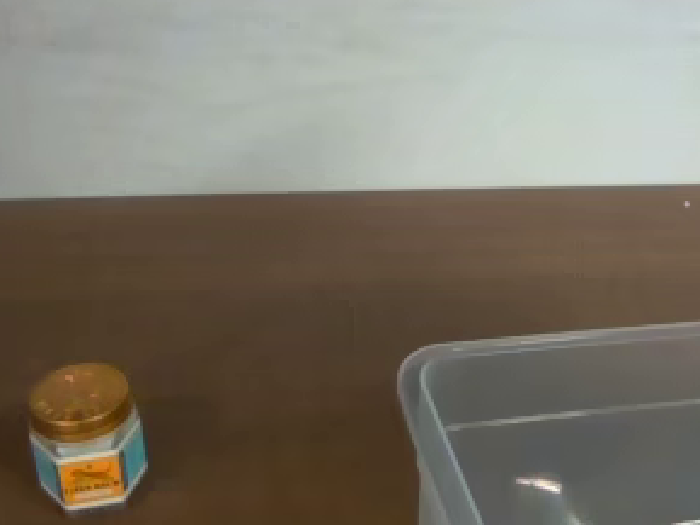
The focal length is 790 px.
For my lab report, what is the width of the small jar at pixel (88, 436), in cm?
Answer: About 4.1cm
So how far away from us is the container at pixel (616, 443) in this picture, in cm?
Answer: About 29.6cm
